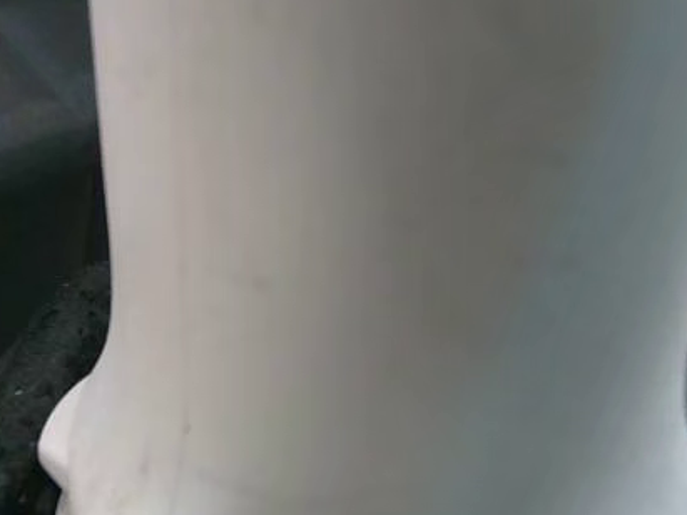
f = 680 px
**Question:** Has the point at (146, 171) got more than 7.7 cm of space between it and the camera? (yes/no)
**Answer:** No

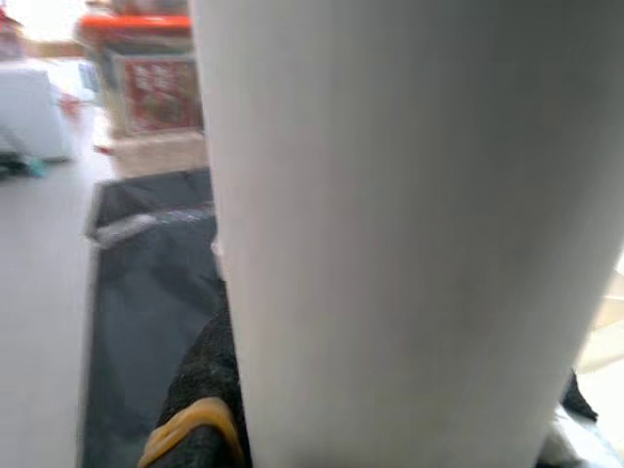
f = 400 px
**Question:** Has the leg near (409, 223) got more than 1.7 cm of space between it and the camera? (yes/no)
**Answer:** Yes

